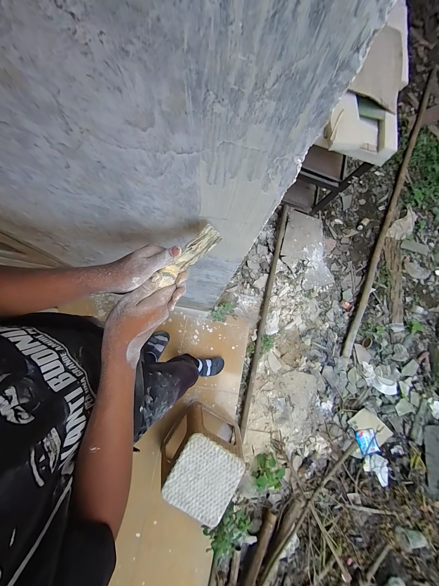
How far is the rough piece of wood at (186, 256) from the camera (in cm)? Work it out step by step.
Edge pixels: (155, 287), (216, 230)
True span ≈ 11.9 cm
Apparent span = sqrt((216 - 155)^2 + (287 - 230)^2) = 83 px
Focal length ≈ 220 px
Distance = focal length * true span / apparent span = 220 * 11.9 / 83 = 31.5 cm
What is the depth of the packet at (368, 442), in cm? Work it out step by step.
Edge pixels: (362, 429), (371, 454)
True span ≈ 15.8 cm
Apparent span = sqrt((371 - 362)^2 + (454 - 429)^2) = 27 px
Distance = focal length * true span / apparent span = 220 * 15.8 / 27 = 128.7 cm
